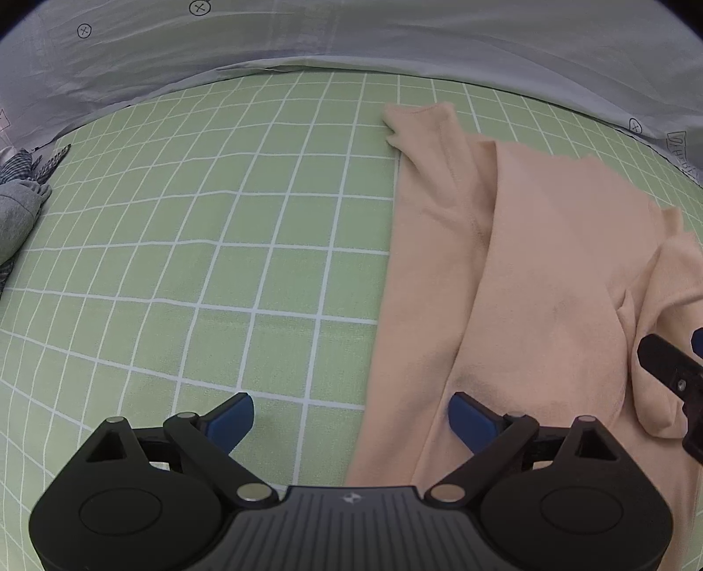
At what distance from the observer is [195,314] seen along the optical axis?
184 millimetres

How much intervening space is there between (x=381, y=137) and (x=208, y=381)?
22.7 cm

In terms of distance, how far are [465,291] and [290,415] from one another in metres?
0.111

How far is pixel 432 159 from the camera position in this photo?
20.1cm

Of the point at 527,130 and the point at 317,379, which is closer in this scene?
the point at 317,379

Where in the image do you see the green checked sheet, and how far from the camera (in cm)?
(220, 264), 19.7 cm

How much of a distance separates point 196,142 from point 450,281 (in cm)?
26.6

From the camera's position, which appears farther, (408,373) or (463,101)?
(463,101)

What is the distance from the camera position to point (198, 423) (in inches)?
3.74

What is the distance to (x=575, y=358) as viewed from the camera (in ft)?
0.459

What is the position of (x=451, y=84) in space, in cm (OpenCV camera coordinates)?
(11.6, -27.0, 29.2)

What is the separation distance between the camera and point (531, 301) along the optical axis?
14.2 cm

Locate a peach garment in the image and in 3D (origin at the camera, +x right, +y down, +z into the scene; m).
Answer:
(527, 272), at (0.088, -0.023, 0.146)

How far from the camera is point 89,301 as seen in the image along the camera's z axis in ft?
0.628

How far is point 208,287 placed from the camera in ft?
0.625

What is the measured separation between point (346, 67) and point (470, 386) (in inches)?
14.31

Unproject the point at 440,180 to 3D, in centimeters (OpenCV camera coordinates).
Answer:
(5.7, -8.9, 19.2)

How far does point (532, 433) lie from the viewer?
0.082 m

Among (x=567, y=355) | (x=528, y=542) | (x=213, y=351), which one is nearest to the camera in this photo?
(x=528, y=542)
